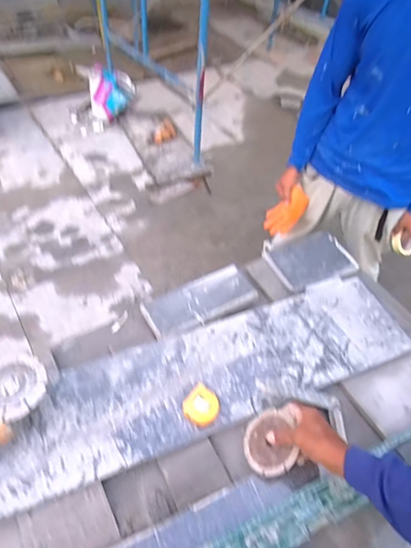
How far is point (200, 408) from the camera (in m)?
0.67
